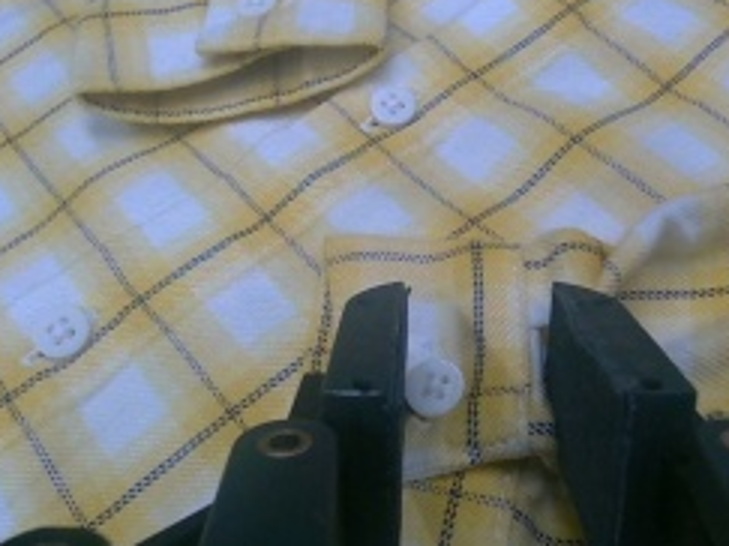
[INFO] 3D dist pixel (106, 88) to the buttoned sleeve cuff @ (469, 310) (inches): 4.2
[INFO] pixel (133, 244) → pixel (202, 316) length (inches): 1.0
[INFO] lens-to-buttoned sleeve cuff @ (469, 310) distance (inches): 3.7
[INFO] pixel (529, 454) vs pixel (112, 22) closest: pixel (529, 454)
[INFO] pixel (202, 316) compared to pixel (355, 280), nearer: pixel (355, 280)
